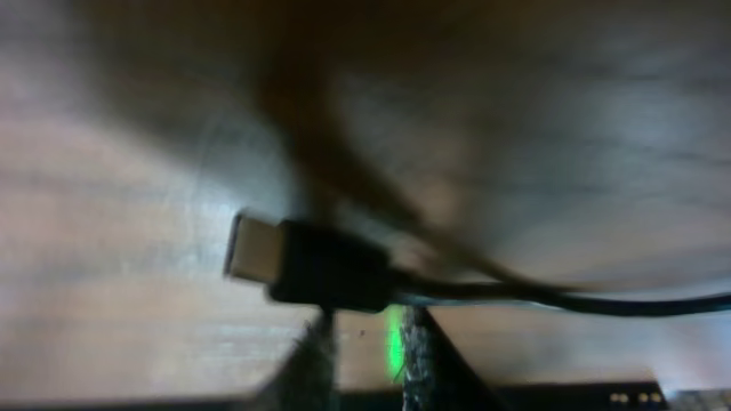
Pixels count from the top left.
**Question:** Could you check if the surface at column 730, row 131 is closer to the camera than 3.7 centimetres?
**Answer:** No.

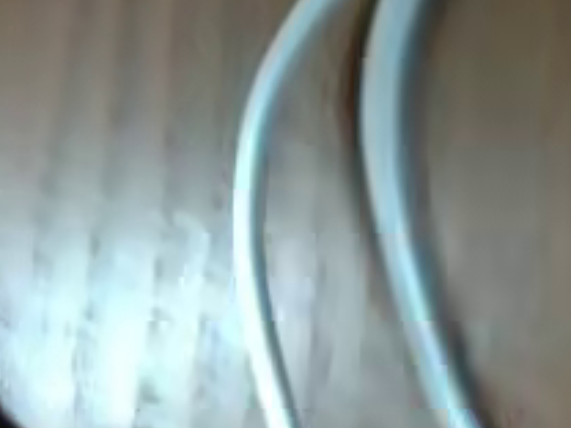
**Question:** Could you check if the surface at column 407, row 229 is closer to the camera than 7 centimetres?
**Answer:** No.

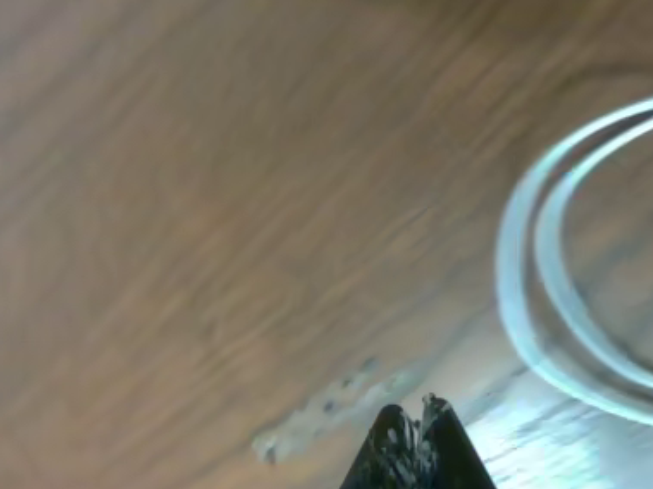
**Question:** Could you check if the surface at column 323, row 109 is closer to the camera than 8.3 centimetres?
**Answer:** No.

